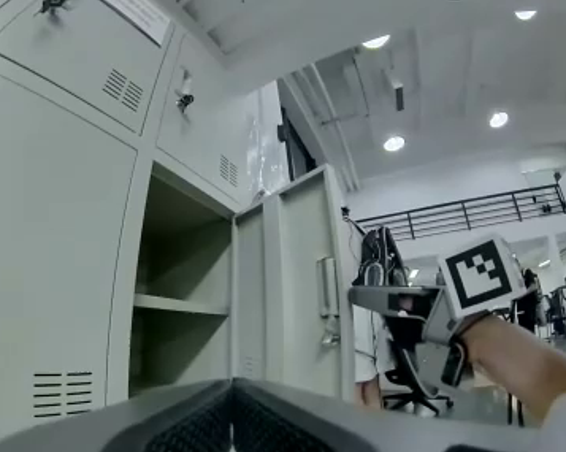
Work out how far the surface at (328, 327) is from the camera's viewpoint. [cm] 34.8 cm
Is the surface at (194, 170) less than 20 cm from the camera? no
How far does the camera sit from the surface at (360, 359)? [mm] 1054 mm
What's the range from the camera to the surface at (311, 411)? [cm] 7.0 cm
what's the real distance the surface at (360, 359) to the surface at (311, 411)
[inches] 47.1 in
